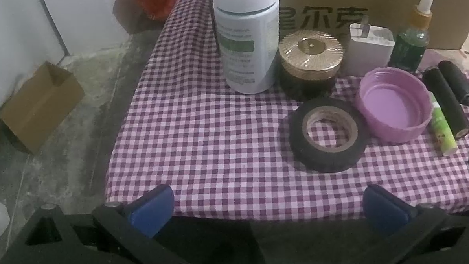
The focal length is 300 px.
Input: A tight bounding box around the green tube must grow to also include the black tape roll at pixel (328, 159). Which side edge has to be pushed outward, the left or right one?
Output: Left.
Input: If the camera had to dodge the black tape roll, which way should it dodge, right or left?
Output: Left.
